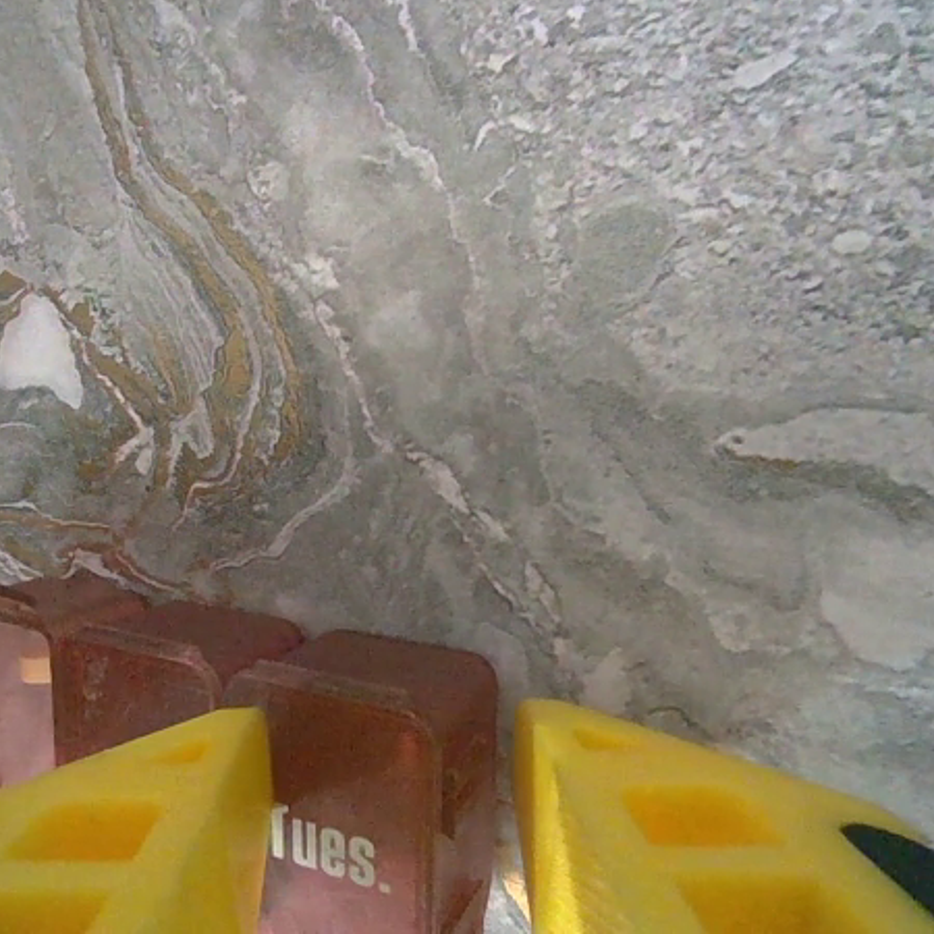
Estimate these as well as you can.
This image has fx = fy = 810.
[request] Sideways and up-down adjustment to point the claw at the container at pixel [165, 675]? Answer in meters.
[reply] left by 0.029m; up by 0.001m
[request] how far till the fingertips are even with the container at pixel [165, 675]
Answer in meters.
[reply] 0.011m
